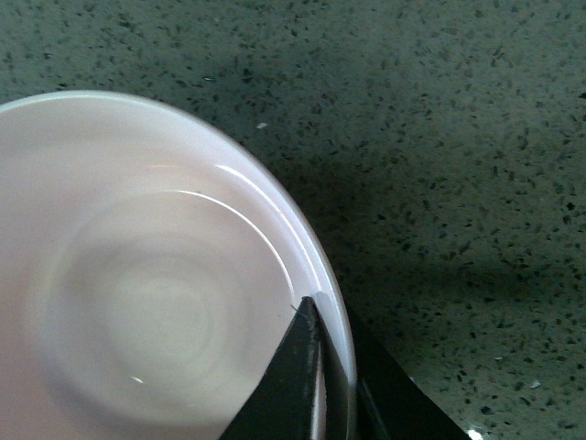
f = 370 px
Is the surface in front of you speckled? Yes, it has dark specks.
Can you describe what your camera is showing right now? I'm looking down at a pale, round, bowl-like dish on the left, resting on a dark, speckled grey-green surface. Dark gripper fingers reach in from the bottom edge and meet the dish's rim. The rest of the view is mostly the bare speckled surface.
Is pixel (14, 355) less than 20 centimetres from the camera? yes
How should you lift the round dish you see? Grip its rim gently but firmly and lift it slowly, keeping it level.
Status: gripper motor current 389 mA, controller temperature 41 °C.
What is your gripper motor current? My gripper motor current is 389 mA.
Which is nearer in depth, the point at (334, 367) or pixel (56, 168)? the point at (334, 367)
